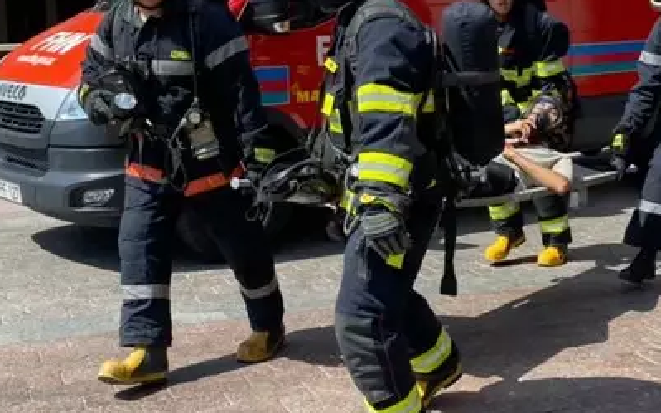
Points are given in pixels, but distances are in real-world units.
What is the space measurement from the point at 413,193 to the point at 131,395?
59.0 inches

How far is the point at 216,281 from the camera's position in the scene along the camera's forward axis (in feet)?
20.4

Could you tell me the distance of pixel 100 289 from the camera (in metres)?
6.02

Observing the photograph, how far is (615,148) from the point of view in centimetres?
578

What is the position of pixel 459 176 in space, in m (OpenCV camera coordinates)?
(0.45, -0.11, 3.85)

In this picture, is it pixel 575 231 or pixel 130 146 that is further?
pixel 575 231

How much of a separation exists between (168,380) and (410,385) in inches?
51.2

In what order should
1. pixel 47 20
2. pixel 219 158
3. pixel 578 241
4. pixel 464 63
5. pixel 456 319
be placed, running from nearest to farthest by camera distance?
pixel 464 63, pixel 219 158, pixel 456 319, pixel 578 241, pixel 47 20

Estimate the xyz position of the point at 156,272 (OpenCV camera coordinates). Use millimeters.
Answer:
(-702, 265, 4472)

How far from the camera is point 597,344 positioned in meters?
4.91

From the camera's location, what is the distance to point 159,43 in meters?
4.45

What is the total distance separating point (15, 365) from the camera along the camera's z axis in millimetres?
4801

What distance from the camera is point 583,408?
417 cm

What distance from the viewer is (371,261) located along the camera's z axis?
3.59 meters

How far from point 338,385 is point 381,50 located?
162 cm

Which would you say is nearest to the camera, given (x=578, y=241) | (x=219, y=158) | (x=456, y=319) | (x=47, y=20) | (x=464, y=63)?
(x=464, y=63)

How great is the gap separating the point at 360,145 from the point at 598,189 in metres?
5.68

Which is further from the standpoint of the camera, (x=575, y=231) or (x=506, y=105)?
(x=575, y=231)

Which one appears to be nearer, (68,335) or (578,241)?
(68,335)

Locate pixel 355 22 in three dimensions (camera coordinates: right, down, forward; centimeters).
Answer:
(8, -60, 353)

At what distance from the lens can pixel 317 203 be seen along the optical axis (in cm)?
404

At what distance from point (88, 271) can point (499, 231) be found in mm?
2396

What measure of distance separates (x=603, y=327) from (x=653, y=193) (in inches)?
36.7
